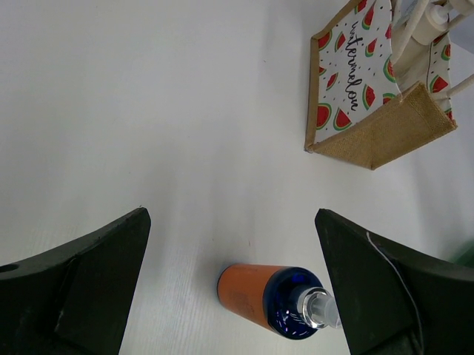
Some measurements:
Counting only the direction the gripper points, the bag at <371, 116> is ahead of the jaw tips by 0.196 m.
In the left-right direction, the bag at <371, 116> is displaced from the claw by 0.158 m to the right.
